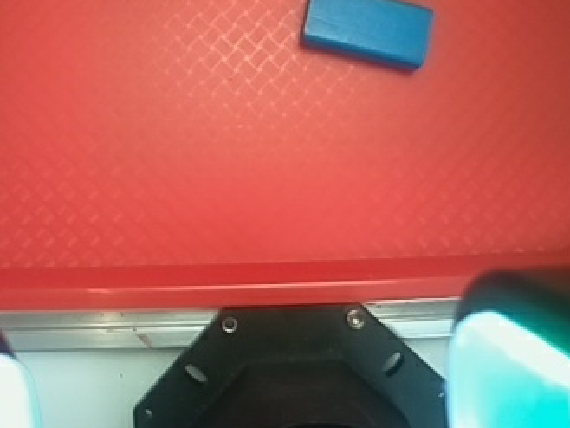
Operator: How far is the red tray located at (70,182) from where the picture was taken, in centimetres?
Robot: 28 centimetres
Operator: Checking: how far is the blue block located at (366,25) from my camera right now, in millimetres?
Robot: 272 millimetres
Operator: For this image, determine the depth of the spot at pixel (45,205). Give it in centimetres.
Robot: 28 centimetres
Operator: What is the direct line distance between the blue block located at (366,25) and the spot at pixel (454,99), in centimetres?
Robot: 6 centimetres
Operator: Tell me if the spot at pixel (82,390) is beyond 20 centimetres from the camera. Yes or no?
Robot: yes
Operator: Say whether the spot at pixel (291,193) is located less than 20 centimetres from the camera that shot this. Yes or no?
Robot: no
